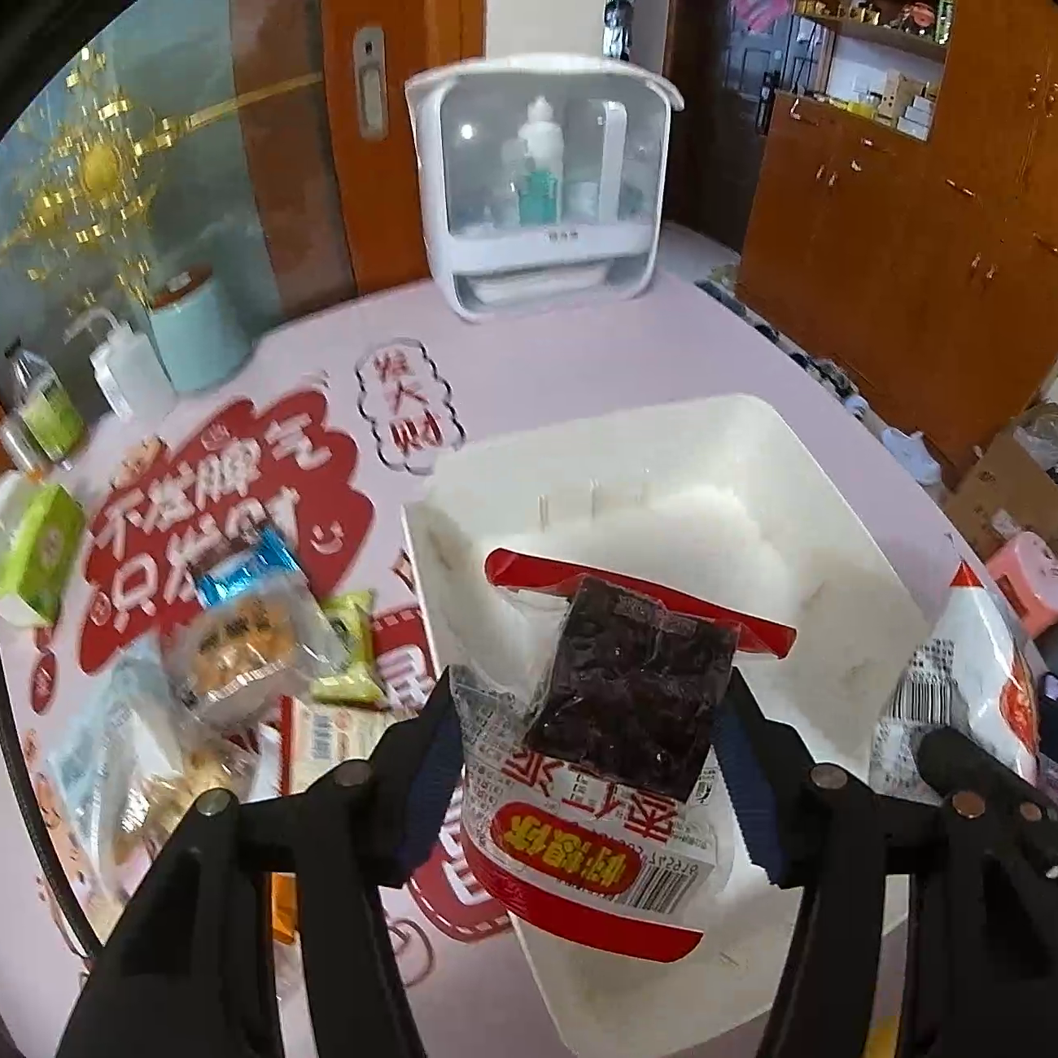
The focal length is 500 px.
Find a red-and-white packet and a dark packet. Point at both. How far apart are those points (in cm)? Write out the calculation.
Red-and-white packet: at (590, 846), depth ≈ 8.9 cm
Dark packet: at (630, 692), depth ≈ 10.1 cm
Gap across the image ≈ 3.2 cm
Depth gap = 10.1 − 8.9 = 1.2 cm
Distance = √(gap across the image² + depth gap²) = √(3.2² + 1.2²) = 3.4 cm
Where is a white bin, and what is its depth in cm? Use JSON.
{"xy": [850, 522], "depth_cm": 26.8}
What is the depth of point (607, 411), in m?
0.434
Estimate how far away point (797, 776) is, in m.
0.076
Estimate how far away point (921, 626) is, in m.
0.227
